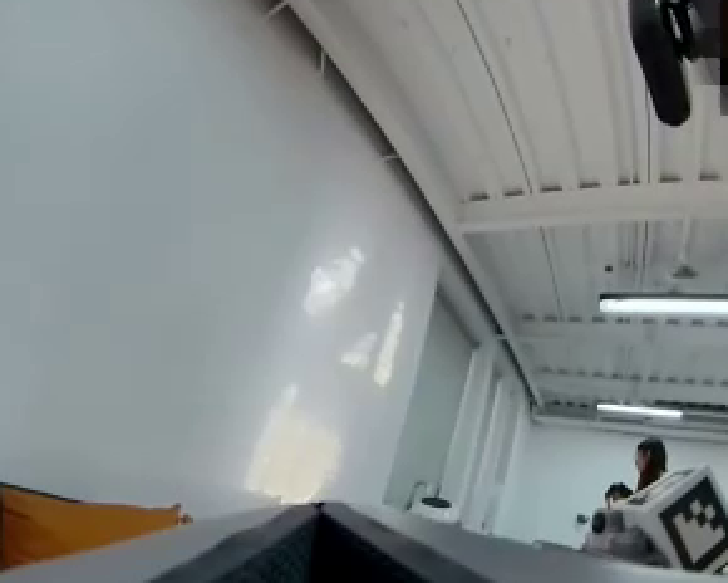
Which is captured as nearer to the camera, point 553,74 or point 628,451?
point 553,74

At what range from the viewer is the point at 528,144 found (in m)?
1.978

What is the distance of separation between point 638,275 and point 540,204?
43.87 inches

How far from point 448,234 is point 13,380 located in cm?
267.5

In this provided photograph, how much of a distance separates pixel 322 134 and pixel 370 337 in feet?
3.320

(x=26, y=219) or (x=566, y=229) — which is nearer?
(x=26, y=219)

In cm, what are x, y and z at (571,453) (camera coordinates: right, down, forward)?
(256.4, 191.5, 416.3)

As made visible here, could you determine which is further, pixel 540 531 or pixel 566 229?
pixel 540 531

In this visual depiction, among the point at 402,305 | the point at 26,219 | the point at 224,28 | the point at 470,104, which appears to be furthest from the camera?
the point at 402,305

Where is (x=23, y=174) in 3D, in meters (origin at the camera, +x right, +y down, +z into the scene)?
(-0.827, -0.311, 0.705)

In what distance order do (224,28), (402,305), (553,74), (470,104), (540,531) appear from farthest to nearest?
1. (540,531)
2. (402,305)
3. (470,104)
4. (553,74)
5. (224,28)

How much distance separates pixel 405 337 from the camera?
87.07 inches

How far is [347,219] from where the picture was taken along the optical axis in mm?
1806

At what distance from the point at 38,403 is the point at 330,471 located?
1251 mm

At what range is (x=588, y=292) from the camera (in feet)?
9.766

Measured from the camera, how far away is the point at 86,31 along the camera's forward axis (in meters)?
0.817

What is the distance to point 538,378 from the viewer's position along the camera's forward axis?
420.2 cm

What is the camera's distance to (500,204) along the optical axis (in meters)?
2.365

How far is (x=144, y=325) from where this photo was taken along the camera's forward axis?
0.969 meters

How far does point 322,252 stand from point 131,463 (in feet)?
3.640

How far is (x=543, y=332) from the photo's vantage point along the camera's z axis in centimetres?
360.8

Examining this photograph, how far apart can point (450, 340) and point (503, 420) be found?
1.481 metres

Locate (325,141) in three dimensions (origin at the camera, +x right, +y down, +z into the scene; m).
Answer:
(-0.169, -0.693, 1.694)
